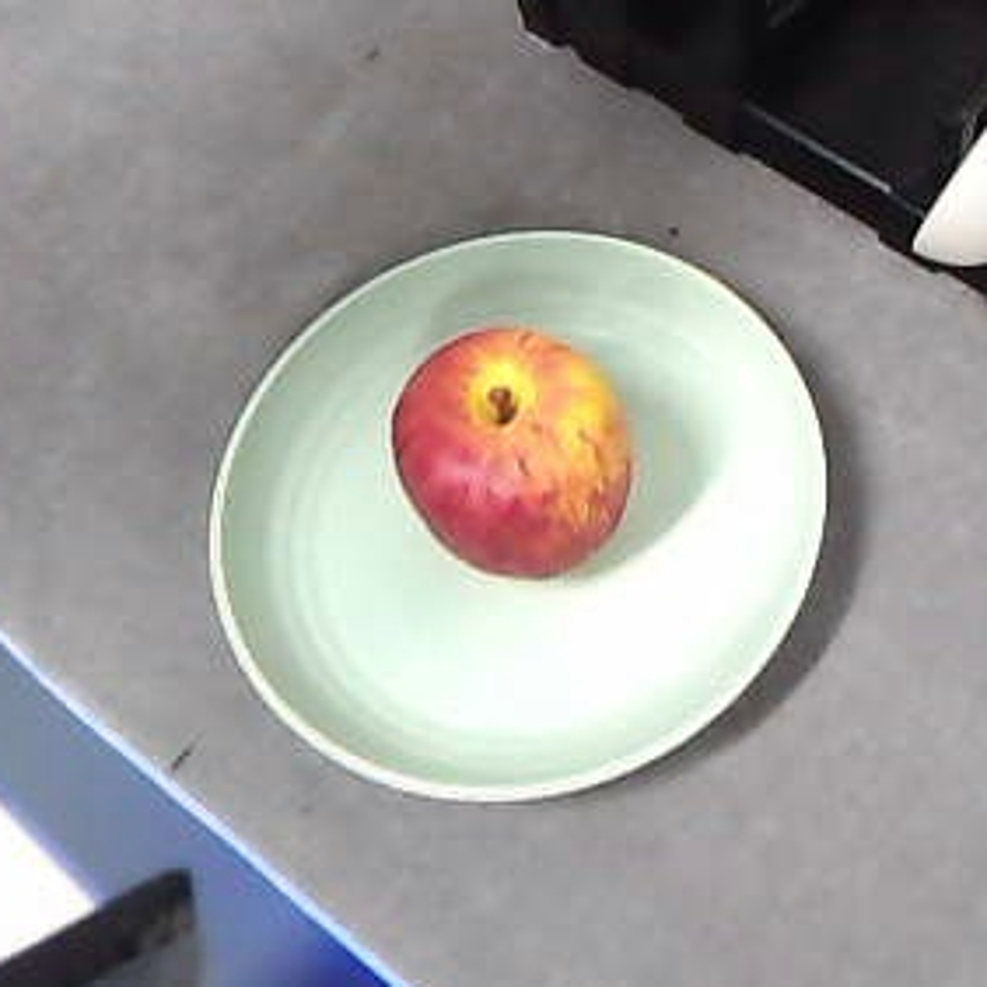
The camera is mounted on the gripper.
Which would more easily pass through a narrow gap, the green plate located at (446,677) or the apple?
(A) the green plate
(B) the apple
B
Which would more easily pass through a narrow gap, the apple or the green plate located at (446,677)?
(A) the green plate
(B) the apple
B
